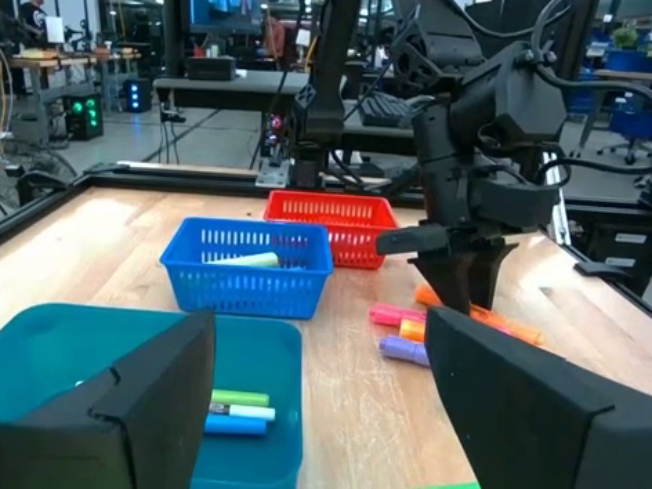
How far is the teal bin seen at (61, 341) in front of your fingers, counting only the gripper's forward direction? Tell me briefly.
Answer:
About 175 mm, forward only.
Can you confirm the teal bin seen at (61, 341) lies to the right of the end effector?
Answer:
No
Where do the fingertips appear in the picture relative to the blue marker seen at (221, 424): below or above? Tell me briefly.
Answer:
The fingertips appear above the blue marker seen at (221, 424) in the picture.
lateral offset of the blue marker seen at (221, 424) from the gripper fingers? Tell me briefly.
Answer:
I'd say 46 mm left.
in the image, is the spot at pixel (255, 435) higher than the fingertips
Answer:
No.
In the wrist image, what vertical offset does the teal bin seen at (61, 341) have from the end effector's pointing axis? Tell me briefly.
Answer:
Jog 116 mm down.
